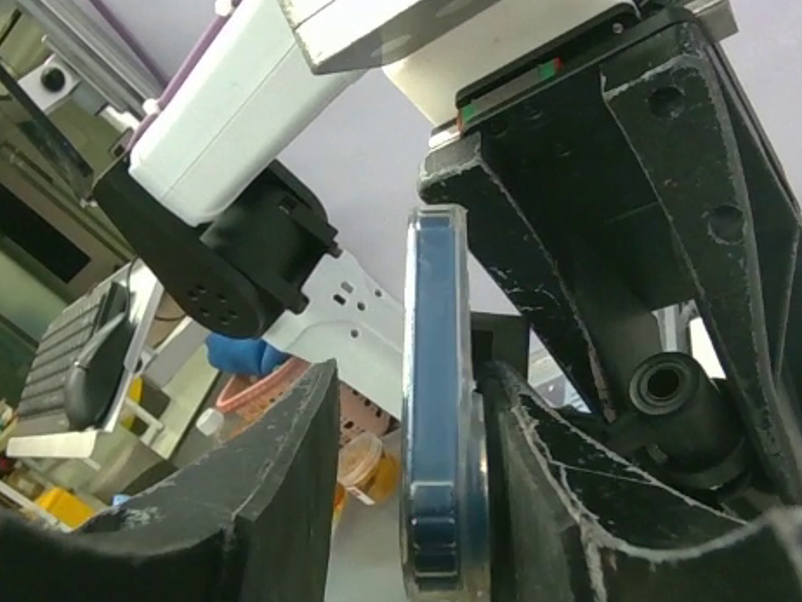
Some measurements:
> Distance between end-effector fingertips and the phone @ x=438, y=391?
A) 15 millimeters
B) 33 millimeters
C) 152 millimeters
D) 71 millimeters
B
